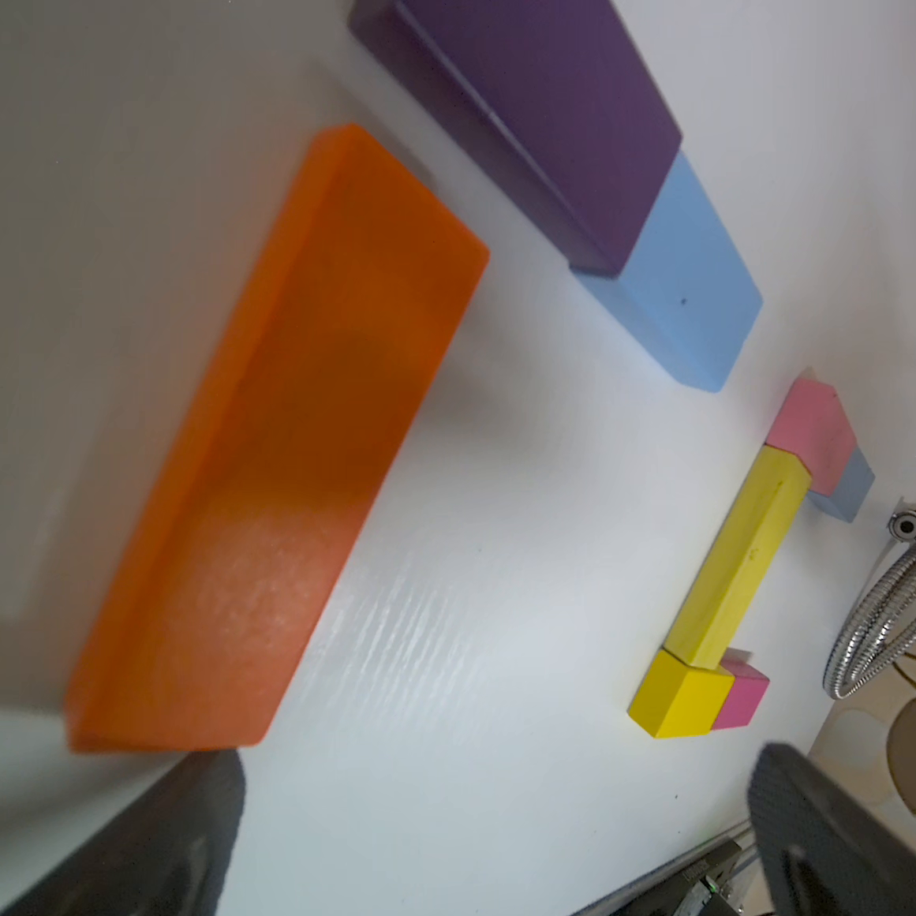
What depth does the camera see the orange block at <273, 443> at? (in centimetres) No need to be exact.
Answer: 8 cm or so.
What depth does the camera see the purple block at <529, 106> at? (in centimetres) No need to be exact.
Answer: Roughly 8 cm from the viewpoint.
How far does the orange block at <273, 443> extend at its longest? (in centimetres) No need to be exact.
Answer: Probably 9 cm.
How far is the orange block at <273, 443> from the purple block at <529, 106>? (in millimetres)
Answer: I'd say 62 mm.
